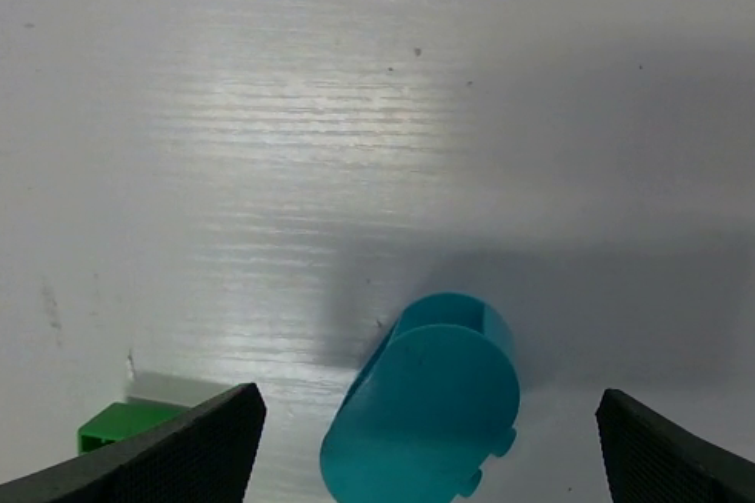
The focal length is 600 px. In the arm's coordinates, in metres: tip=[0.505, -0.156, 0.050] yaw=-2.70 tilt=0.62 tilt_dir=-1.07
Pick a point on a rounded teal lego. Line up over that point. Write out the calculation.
Rounded teal lego: pixel (431, 405)
Going straight down, the gripper lands at: (427, 395)
Offset right in the picture: about 0.001 m
Offset up in the picture: about -0.003 m
Picture right, in the arm's axes = (cos(yaw), sin(yaw)) = (cos(-2.70), sin(-2.70)) = (-0.904, -0.427)
Picture up, in the arm's axes = (-sin(yaw), cos(yaw)) = (0.427, -0.904)
Move = offset right * picture right + offset up * picture up = 0.001 * (-0.904, -0.427) + (-0.003) * (0.427, -0.904) = (-0.002, 0.002) m
New position = tip + move = (0.505, -0.156) + (-0.002, 0.002) = (0.503, -0.154) m
Length of the move = sqrt((-0.002)^2 + 0.002^2) = 0.003 m
Already lined up (within 0.02 m)? 0.003 < 0.02, so yes
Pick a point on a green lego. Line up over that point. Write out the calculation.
Green lego: pixel (120, 422)
Going straight down, the gripper lands at: (427, 395)
Offset right in the picture: about -0.093 m
Offset up in the picture: about -0.018 m
Picture right, in the arm's axes = (cos(yaw), sin(yaw)) = (cos(-2.70), sin(-2.70)) = (-0.904, -0.427)
Picture up, in the arm's axes = (-sin(yaw), cos(yaw)) = (0.427, -0.904)
Move = offset right * picture right + offset up * picture up = -0.093 * (-0.904, -0.427) + (-0.018) * (0.427, -0.904) = (0.076, 0.056) m
New position = tip + move = (0.505, -0.156) + (0.076, 0.056) = (0.581, -0.100) m
Length of the move = sqrt(0.076^2 + 0.056^2) = 0.094 m
Already lined up (within 0.02 m)? 0.094 >= 0.02, so no
